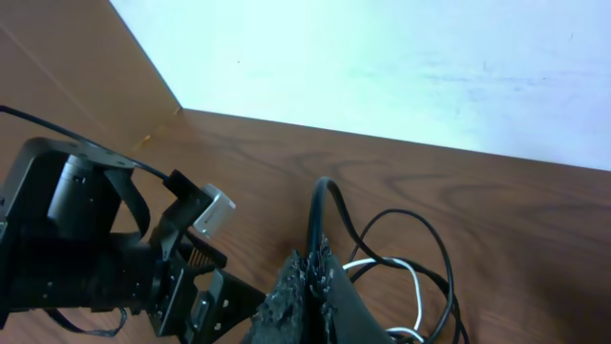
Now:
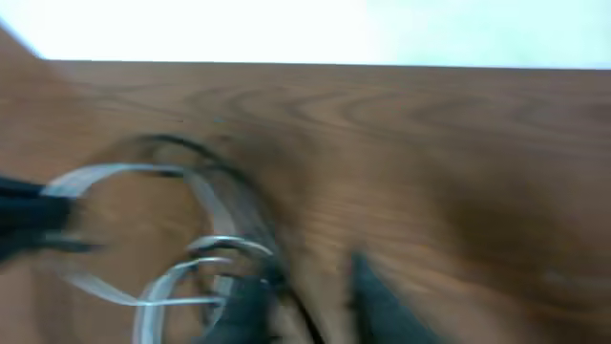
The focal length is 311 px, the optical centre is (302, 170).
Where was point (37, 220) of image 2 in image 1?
moved
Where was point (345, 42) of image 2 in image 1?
[452, 128]
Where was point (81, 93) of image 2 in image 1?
[208, 140]
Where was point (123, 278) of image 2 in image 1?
hidden
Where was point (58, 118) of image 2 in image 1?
[187, 159]
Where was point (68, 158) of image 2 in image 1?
hidden
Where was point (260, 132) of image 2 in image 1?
[357, 200]
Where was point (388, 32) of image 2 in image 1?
[499, 125]
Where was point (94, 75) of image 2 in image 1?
[220, 126]
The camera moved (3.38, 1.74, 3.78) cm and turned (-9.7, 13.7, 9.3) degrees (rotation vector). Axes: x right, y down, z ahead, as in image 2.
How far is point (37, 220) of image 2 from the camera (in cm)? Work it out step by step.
Match in image 1: it moved, so can't triangulate
Depth ~ 15.7 cm
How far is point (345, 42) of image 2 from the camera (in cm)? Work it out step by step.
Match in image 1: (452, 128)
Lens distortion: small
With the camera's turn undone = (452, 128) rotated by (9.7, -13.7, -9.3) degrees = (360, 61)
Parallax in y = 61 - 42 = 19 px
Pixels from centre = 61 - 170 = -109 px
Depth = (focal length * move down - pixels from centre * move ahead) / parallax = (311 * 1.74 - (-109) * 3.78) / 19 = (541.14 - (-412.02)) / 19 = 953.16 / 19 = 50.2 cm
